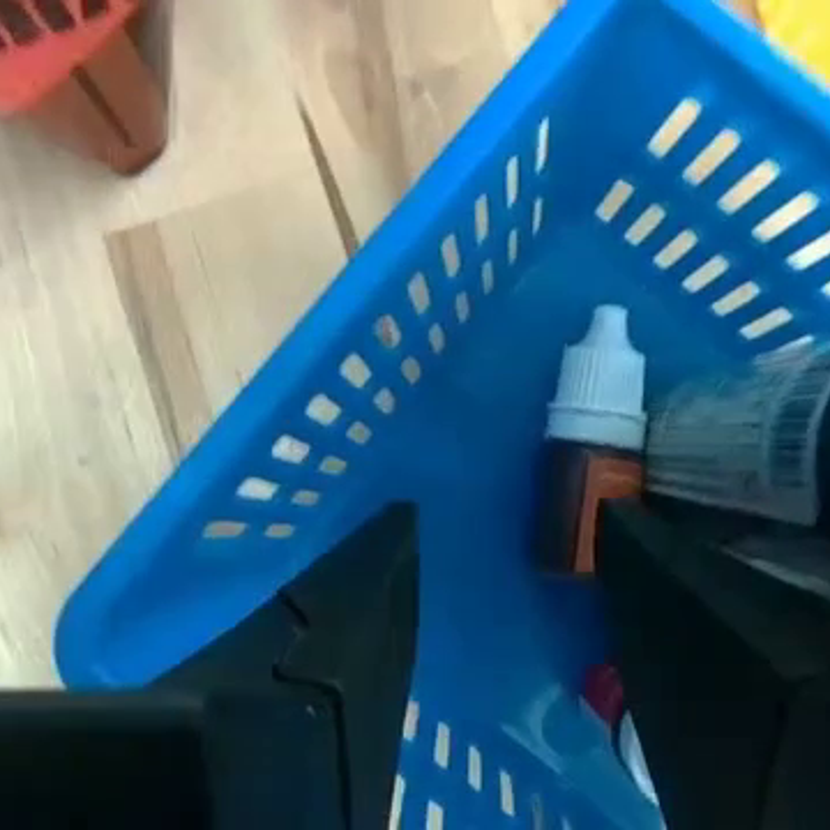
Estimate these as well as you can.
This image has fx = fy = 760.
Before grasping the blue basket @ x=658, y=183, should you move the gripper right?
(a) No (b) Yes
(b) Yes
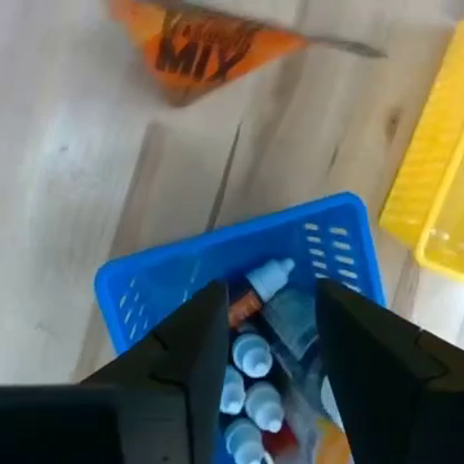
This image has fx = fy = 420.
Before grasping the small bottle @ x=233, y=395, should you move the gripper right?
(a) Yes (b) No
(b) No
